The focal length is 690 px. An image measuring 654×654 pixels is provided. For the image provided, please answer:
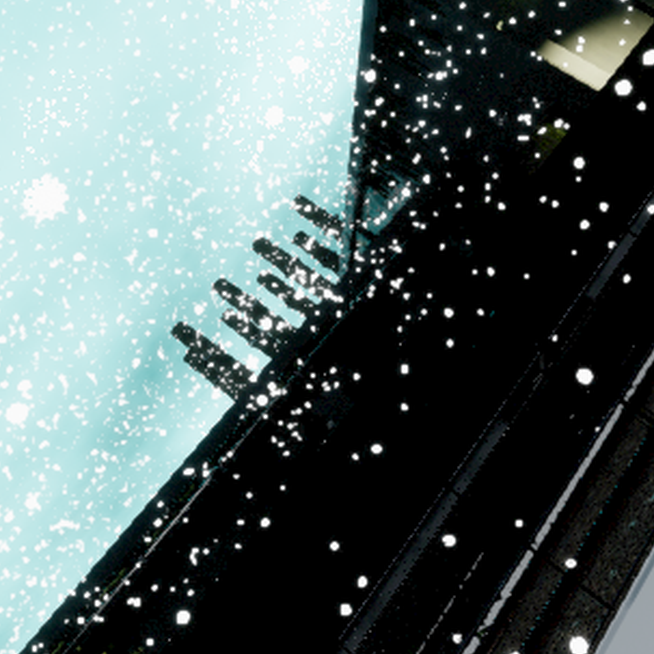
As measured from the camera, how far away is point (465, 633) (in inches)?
471

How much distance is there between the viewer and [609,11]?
2873 centimetres

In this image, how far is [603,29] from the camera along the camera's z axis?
28.3 meters

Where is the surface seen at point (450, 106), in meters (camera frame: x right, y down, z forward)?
(5.89, -10.36, 33.01)

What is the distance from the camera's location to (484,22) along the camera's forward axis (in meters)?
27.6

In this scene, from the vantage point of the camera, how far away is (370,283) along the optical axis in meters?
33.1

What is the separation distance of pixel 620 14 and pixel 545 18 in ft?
10.6

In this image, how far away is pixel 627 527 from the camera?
8121 mm

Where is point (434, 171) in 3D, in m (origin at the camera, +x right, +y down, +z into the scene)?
(5.70, -8.03, 36.22)

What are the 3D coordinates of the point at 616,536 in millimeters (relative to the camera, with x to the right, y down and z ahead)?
(3504, 2543, 8205)

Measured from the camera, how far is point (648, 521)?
7.79 meters

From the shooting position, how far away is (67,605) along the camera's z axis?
2734 centimetres

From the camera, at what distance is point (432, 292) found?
2523 cm
